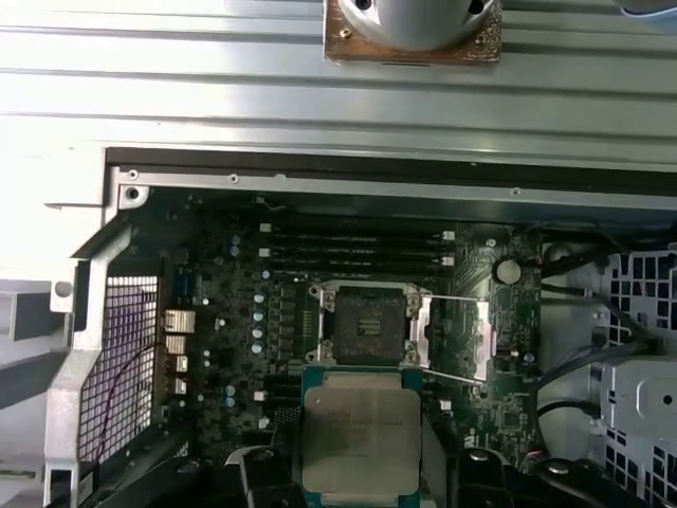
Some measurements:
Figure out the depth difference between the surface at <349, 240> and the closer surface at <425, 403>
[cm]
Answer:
19.8 cm
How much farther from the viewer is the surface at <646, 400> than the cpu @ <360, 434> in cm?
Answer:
11.6 cm
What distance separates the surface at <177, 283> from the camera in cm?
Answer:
34.1 cm
